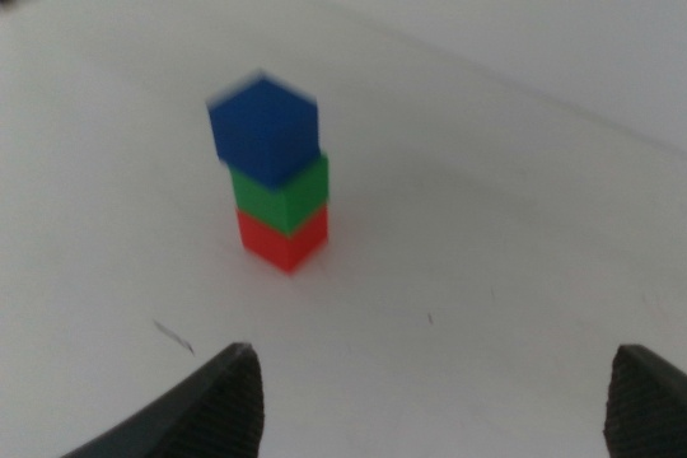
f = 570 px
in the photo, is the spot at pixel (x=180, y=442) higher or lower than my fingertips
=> Lower
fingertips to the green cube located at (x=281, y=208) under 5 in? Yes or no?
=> No
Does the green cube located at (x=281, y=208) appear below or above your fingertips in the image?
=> Above
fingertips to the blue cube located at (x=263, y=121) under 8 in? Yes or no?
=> No
